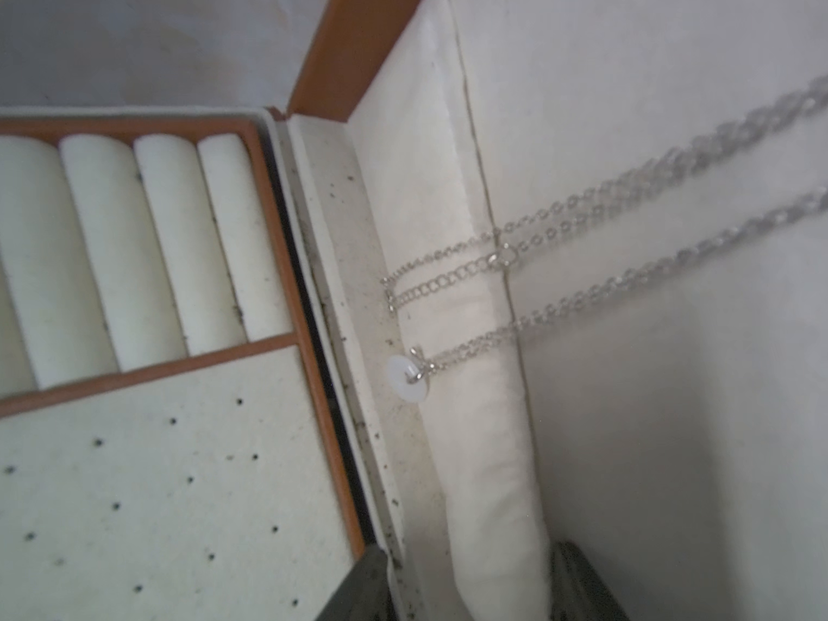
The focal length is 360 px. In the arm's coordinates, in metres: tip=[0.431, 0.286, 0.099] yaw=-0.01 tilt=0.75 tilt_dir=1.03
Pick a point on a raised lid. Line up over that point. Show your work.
Raised lid: pixel (742, 446)
Where the gripper would land: (458, 541)
Offset right in the image ~ 0.027 m
Offset up in the image ~ 0.029 m
Image right, in the arm's axes = (cos(yaw), sin(yaw)) = (cos(-0.01), sin(-0.01)) = (1.000, -0.010)
Image up, in the arm's axes = (-sin(yaw), cos(yaw)) = (0.010, 1.000)
Move = offset right * image right + offset up * image up = 0.027 * (1.000, -0.010) + 0.029 * (0.010, 1.000) = (0.027, 0.029) m
Target = tip + move = (0.431, 0.286) + (0.027, 0.029) = (0.458, 0.315) m
Length of the move = sqrt(0.027**2 + 0.029**2) = 0.040 m
Lined up before moving (within 0.02 m)? 0.040 >= 0.02, so no
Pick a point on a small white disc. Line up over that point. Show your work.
Small white disc: pixel (401, 376)
Where the gripper would land: (458, 541)
Offset right in the image ~ -0.016 m
Offset up in the image ~ 0.043 m
Image right, in the arm's axes = (cos(yaw), sin(yaw)) = (cos(-0.01), sin(-0.01)) = (1.000, -0.010)
Image up, in the arm's axes = (-sin(yaw), cos(yaw)) = (0.010, 1.000)
Move = offset right * image right + offset up * image up = -0.016 * (1.000, -0.010) + 0.043 * (0.010, 1.000) = (-0.016, 0.043) m
Target = tip + move = (0.431, 0.286) + (-0.016, 0.043) = (0.415, 0.329) m
Length of the move = sqrt((-0.016)**2 + 0.043**2) = 0.046 m
Lined up before moving (within 0.02 m)? 0.046 >= 0.02, so no
